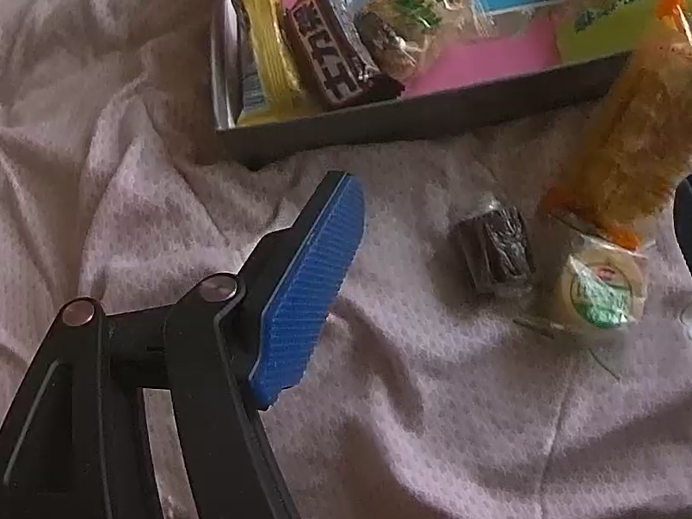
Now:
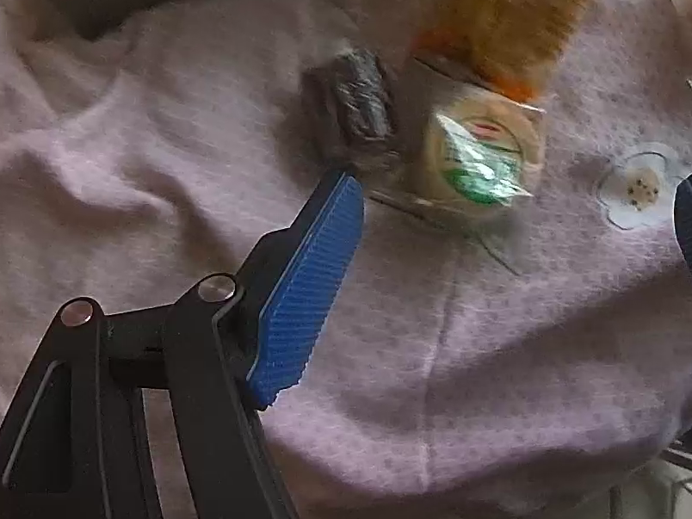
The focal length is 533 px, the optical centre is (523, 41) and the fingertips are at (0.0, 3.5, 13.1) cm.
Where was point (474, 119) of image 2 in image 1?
[598, 264]
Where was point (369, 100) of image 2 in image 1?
[514, 246]
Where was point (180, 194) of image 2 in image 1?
[354, 313]
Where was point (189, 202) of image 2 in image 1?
[363, 320]
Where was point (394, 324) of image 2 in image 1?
[523, 415]
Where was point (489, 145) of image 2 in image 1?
[609, 284]
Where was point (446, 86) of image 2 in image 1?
[577, 239]
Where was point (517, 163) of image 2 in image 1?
[628, 297]
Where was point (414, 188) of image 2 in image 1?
[548, 314]
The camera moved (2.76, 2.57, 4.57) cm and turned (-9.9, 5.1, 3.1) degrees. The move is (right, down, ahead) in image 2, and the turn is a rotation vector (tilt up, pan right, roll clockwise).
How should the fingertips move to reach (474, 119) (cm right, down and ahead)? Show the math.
Match in image 1: (598, 264)
Lens distortion: too large to triangulate
Estimated depth ≈ 14.8 cm
Right of the camera = (x - centre x) · depth / focal length = (474 - 523) · 14.8 / 533 = -1.4 cm
Down from the camera = (y - centre y) · depth / focal length = (119 - 41) · 14.8 / 533 = 2.2 cm
Offset = (right, down, depth) - fingertips = (-1.4, 2.2, 14.8) - (0.0, 3.5, 13.1) = (-1.4, -1.3, 1.7) cm
Between the fingers? no
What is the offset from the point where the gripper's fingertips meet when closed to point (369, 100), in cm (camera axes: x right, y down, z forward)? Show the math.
Match in image 1: (514, 246)
Lens distortion: small
Corrected for the turn = (514, 246) rotated by (9.9, -5.1, -3.1) degrees = (476, 148)
Shift in x = 476 - 369 = 107 px
Pixels from centre = 476 - 523 = -47 px
Depth = (focal length · move right - pixels from centre · move ahead) / shift = (533 · 2.76 - (-47) · 4.57) / 107 = (1471.08 - (-214.79)) / 107 = 1685.87 / 107 = 15.8 cm
Right of the camera ≈ -4.7 cm
Down from the camera ≈ 1.8 cm
Offset = (right, down, depth) - fingertips = (-4.7, 1.8, 15.8) - (0.0, 3.5, 13.1) = (-4.7, -1.7, 2.7) cm
Between the fingers? no
